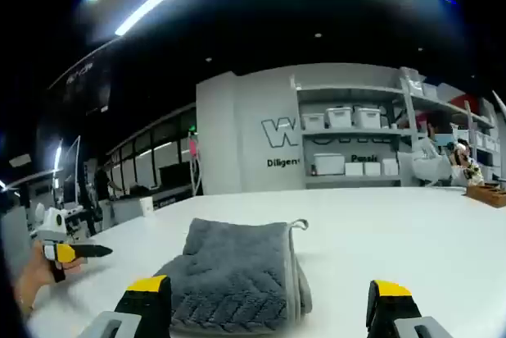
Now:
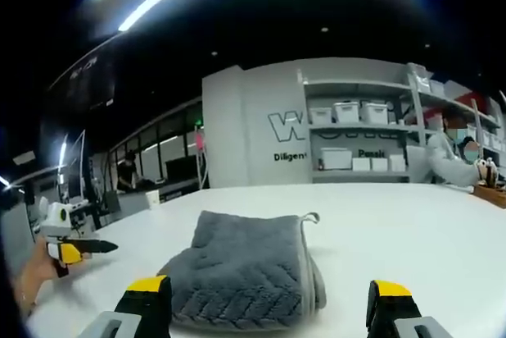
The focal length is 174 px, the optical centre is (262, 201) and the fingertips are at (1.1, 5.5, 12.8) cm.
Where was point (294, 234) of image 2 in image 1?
[281, 241]
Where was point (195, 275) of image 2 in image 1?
[186, 281]
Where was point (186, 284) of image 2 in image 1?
[178, 289]
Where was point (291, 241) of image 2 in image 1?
[279, 248]
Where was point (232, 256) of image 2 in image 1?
[221, 263]
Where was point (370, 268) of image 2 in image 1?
[361, 271]
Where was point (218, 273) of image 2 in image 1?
[208, 279]
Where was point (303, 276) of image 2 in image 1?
[288, 282]
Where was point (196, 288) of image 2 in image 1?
[186, 293]
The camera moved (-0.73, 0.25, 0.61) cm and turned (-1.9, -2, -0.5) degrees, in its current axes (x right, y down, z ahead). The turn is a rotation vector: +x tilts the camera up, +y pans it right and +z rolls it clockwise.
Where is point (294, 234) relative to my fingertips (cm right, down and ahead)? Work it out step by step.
Same point in image 1: (281, 241)
Lens distortion: small
With the camera's turn undone = (281, 241) rotated by (1.9, 2, 0.5) degrees = (287, 235)
Shift in x = 287 - 294 = -7 px, too small to triangulate
Depth: about 20.8 cm
Right of the camera = (x - centre x) * depth / focal length = (294 - 262) * 20.8 / 174 = 3.8 cm
Down from the camera = (y - centre y) * depth / focal length = (234 - 201) * 20.8 / 174 = 3.9 cm
From the fingertips = (right, down, depth) - fingertips = (3.8, 3.9, 20.8) - (1.1, 5.5, 12.8) = (2.7, -1.6, 8.0) cm
Between the fingers? no
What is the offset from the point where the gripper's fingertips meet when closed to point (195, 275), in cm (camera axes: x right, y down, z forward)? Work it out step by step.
Same point in image 1: (186, 281)
Lens distortion: too large to triangulate
Depth: about 15.0 cm
Right of the camera: about -6.6 cm
Down from the camera: about 7.2 cm
From the fingertips = (right, down, depth) - fingertips = (-6.6, 7.2, 15.0) - (1.1, 5.5, 12.8) = (-7.7, 1.7, 2.2) cm
Between the fingers? no
